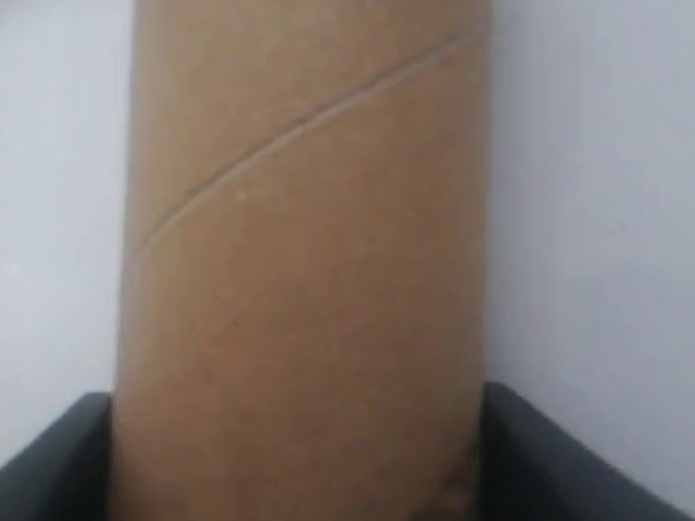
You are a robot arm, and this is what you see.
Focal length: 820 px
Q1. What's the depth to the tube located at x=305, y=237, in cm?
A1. ~9.1 cm

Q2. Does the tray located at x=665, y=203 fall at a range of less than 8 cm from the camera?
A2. no

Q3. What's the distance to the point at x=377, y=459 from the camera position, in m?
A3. ~0.094 m

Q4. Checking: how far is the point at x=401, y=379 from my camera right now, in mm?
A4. ~95 mm

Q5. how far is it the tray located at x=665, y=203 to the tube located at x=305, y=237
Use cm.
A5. ~5.8 cm

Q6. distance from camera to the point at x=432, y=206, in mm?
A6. ~98 mm

